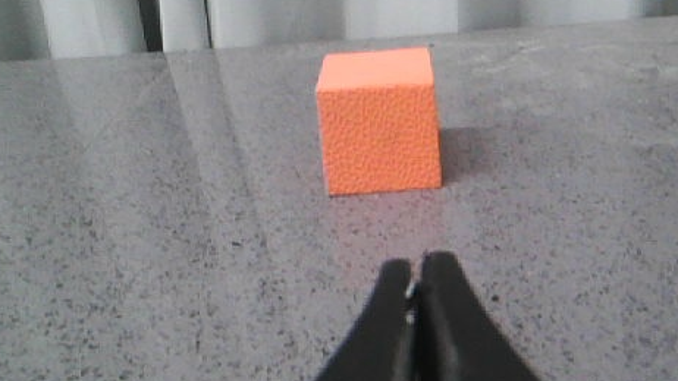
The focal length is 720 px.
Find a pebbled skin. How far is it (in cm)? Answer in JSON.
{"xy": [380, 120], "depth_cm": 36.2}
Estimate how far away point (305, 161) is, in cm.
42.1
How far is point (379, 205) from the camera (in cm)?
36.3
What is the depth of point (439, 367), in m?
0.084
